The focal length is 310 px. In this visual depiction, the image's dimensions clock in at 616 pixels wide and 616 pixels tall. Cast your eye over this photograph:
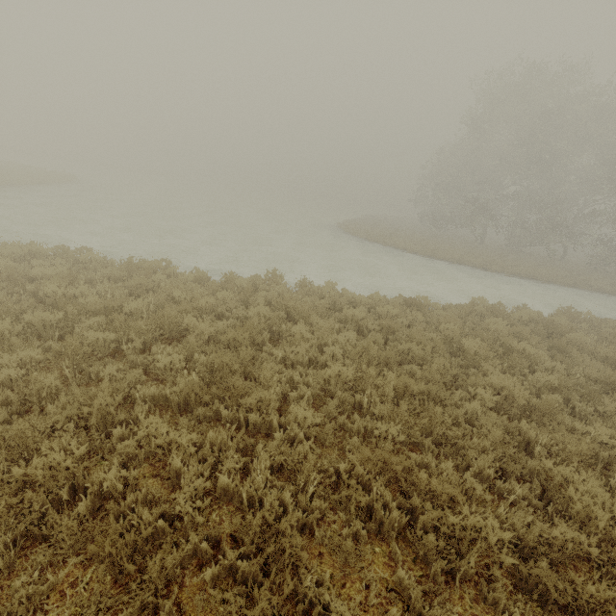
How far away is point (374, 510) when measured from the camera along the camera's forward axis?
367 cm

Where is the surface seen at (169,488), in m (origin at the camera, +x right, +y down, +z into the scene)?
(-1.72, 2.25, 3.84)

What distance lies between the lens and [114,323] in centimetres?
617

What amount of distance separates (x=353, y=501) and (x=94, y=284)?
27.9ft

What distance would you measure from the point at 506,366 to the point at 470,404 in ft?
8.80

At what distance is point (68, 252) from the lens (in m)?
9.75

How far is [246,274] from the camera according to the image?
42.5 feet

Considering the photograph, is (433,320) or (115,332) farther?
(433,320)

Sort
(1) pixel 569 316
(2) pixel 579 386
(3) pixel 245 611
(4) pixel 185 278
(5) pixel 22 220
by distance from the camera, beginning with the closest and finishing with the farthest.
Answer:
(3) pixel 245 611 < (2) pixel 579 386 < (4) pixel 185 278 < (1) pixel 569 316 < (5) pixel 22 220

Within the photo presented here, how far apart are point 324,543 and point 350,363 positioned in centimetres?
363

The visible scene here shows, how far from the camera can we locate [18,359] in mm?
5023

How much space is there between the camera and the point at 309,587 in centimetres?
304

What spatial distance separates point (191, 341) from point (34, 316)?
10.8ft

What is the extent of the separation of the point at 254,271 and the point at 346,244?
1155 centimetres

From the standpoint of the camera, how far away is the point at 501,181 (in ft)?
103

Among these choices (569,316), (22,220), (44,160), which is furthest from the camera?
(44,160)

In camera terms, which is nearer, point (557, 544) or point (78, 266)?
point (557, 544)

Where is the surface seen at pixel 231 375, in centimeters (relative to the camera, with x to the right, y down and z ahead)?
(-140, 124, 562)

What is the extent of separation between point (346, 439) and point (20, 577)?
12.6 feet

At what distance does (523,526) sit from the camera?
400cm

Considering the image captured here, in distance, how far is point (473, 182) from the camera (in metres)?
31.3

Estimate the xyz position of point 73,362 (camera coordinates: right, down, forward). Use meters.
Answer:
(-4.10, 0.95, 5.39)

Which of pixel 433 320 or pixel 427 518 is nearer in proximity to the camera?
pixel 427 518
